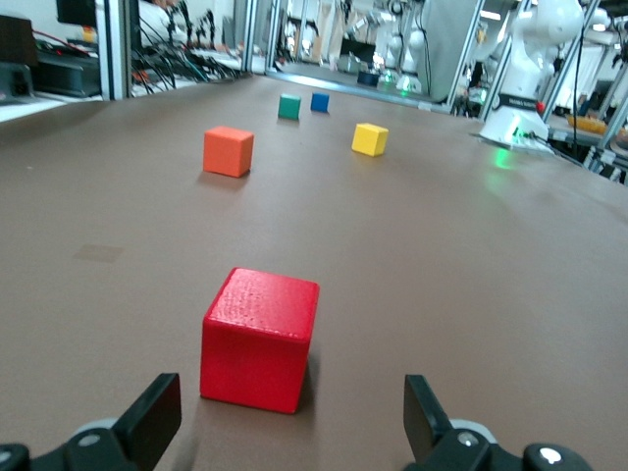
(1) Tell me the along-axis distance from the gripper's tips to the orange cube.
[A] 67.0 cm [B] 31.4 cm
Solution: [B]
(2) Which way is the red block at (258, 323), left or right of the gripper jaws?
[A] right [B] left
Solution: [B]
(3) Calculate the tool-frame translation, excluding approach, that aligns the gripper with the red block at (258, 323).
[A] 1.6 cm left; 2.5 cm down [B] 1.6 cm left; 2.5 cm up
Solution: [B]
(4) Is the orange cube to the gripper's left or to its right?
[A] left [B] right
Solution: [A]
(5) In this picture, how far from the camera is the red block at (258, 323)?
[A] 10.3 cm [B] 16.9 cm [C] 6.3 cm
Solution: [B]
